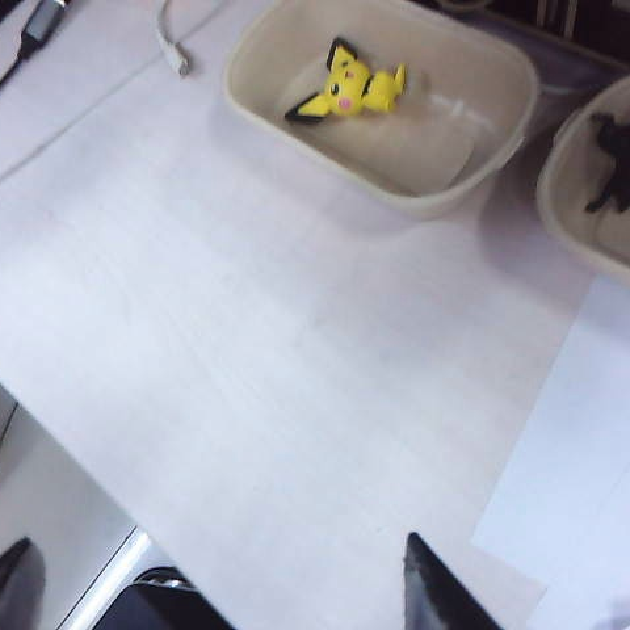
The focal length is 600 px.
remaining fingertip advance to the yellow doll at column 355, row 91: 33.3 cm
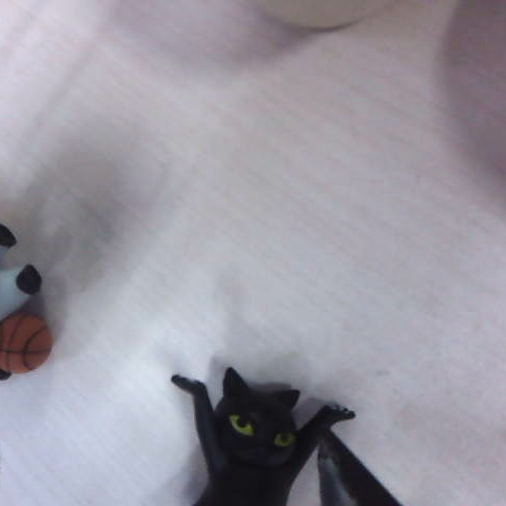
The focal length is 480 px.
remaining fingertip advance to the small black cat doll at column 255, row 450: 0.5 cm
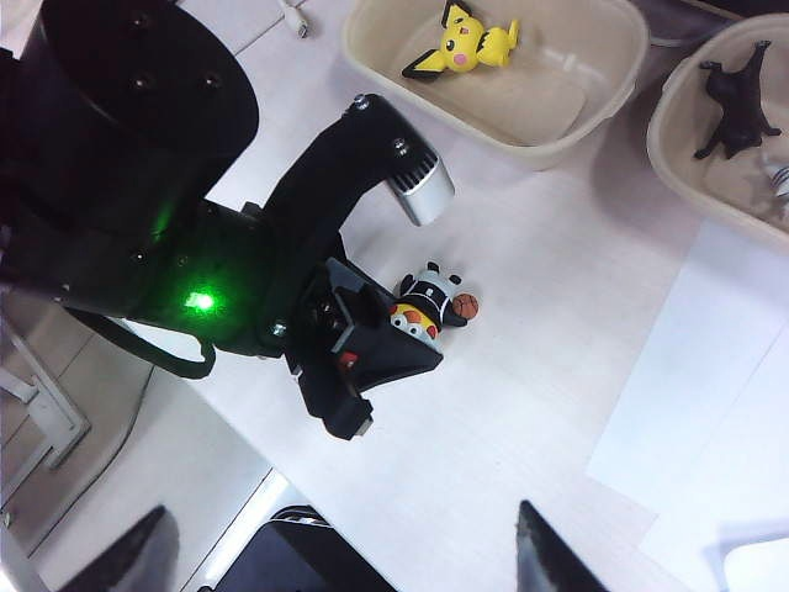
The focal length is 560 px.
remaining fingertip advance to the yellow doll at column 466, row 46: 33.3 cm
